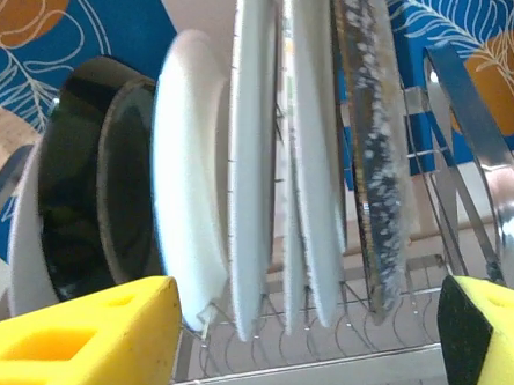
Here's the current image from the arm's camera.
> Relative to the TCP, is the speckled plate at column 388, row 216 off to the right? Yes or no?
Yes
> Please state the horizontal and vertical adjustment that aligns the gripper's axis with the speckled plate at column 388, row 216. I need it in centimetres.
Right by 2.8 cm and down by 2.7 cm
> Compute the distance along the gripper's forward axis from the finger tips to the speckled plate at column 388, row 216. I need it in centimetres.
6.5 cm
